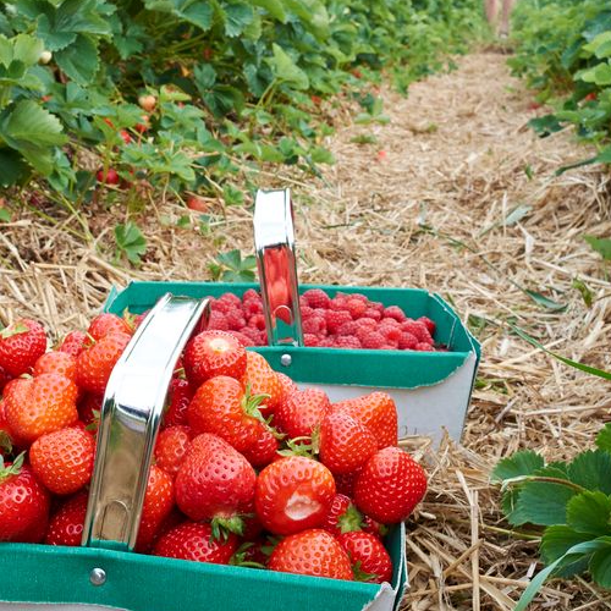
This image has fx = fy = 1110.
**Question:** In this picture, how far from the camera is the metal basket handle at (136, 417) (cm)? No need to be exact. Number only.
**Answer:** 40

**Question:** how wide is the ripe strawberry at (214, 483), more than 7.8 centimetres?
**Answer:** No.

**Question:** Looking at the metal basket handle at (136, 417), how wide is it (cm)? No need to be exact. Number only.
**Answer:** 2

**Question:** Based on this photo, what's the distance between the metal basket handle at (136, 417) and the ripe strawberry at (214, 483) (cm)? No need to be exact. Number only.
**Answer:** 6

